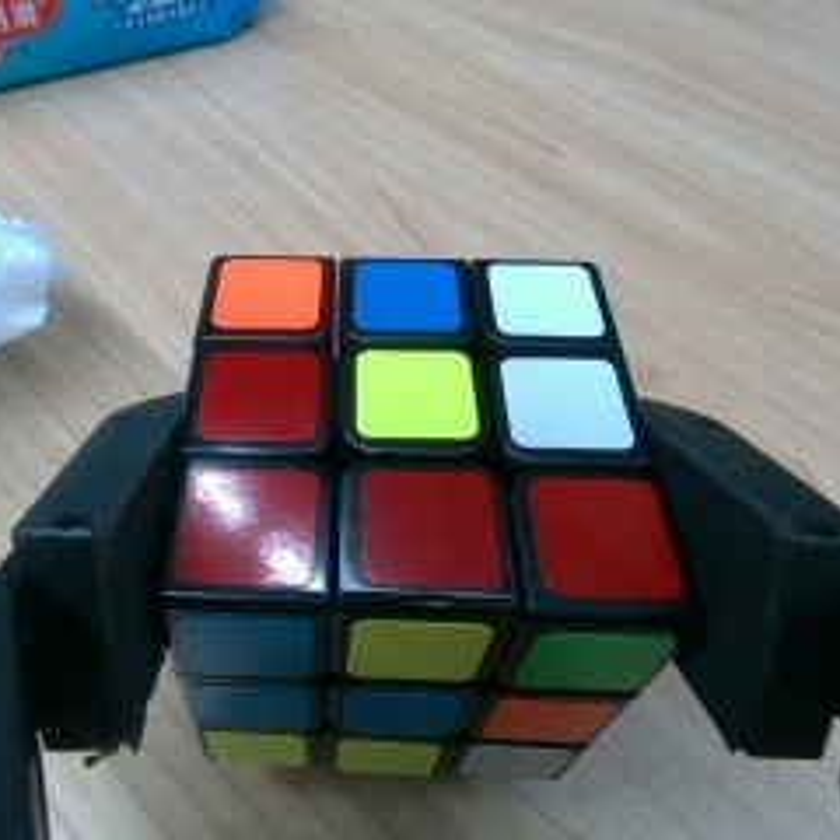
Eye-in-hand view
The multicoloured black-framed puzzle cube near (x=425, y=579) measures 0.048 m across.
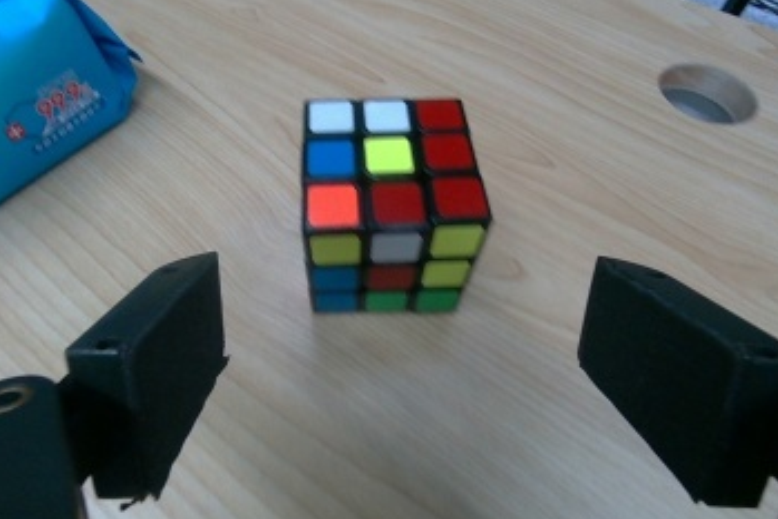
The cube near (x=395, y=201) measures 0.053 m across.
